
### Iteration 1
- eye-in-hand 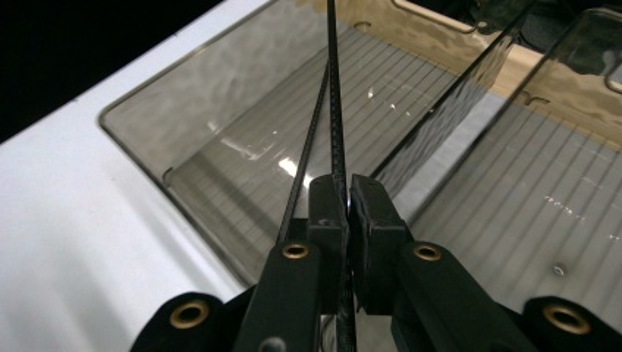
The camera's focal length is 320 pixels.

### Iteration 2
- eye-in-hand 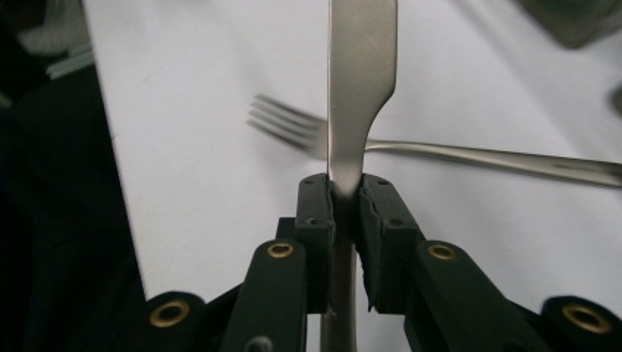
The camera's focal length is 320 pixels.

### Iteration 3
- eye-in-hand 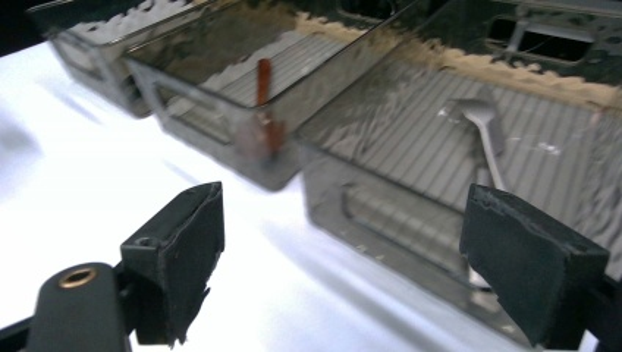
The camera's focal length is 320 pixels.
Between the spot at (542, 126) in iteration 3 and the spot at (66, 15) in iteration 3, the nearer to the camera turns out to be the spot at (542, 126) in iteration 3.
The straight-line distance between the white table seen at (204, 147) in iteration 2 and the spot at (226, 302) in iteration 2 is 14.2 cm.
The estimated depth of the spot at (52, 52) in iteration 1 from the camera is 31.9 cm.
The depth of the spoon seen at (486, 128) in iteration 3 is 24.8 cm.
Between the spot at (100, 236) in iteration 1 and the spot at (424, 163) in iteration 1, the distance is 25.2 cm.
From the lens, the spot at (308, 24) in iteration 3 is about 42.5 cm away.
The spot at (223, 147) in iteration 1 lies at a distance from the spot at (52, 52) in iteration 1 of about 21.8 cm.
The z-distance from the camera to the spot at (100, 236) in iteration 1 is 24.1 cm.
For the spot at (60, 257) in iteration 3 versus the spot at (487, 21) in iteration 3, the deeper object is the spot at (487, 21) in iteration 3.
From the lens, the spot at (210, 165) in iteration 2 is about 18.6 cm away.
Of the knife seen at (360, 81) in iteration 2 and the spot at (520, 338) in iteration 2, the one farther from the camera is the knife seen at (360, 81) in iteration 2.
